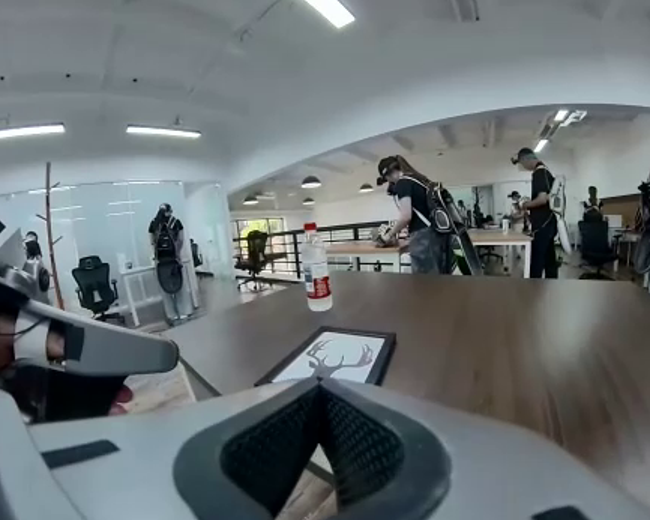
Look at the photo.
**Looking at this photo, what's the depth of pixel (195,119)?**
Roughly 358.4 centimetres

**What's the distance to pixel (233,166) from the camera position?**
Roughly 459.9 centimetres

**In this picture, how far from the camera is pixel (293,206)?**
Roughly 520.2 centimetres

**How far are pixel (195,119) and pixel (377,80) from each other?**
Roughly 330.3 centimetres

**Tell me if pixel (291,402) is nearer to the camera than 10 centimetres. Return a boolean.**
True

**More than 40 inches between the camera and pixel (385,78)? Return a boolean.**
True

